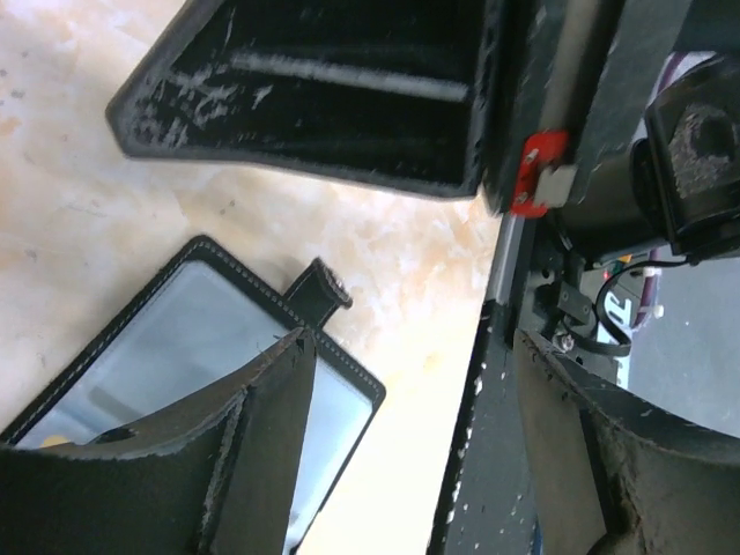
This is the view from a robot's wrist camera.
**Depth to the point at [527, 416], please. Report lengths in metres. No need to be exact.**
0.13 meters

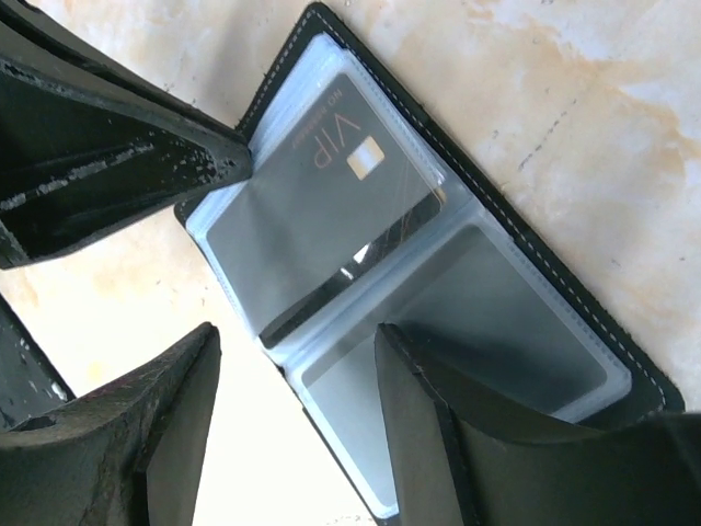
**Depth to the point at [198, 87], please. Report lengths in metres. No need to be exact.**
0.19 meters

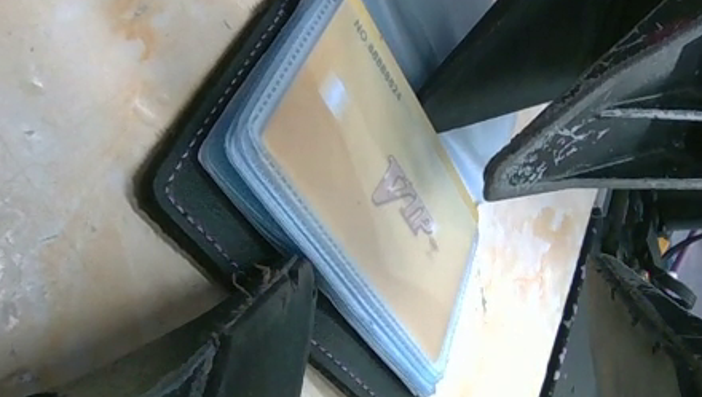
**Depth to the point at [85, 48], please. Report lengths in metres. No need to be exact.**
0.12 meters

